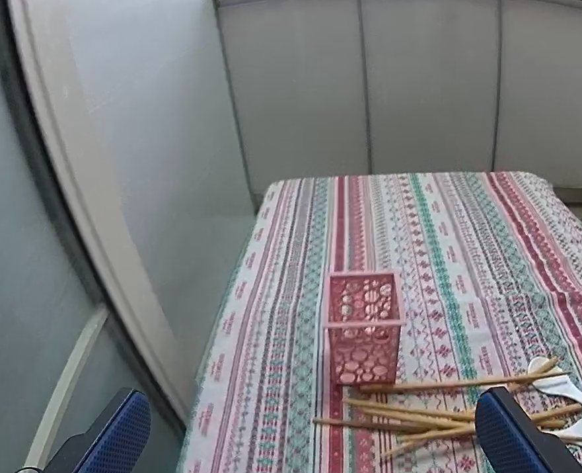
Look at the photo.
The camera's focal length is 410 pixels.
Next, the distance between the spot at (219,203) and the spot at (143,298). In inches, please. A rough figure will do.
26 inches.

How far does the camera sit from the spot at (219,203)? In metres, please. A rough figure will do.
1.08 metres.

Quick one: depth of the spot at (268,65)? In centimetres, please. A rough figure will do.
112 centimetres.

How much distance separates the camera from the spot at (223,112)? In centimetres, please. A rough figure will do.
113 centimetres.

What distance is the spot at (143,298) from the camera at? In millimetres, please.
450 millimetres.

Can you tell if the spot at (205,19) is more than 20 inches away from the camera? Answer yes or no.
Yes.

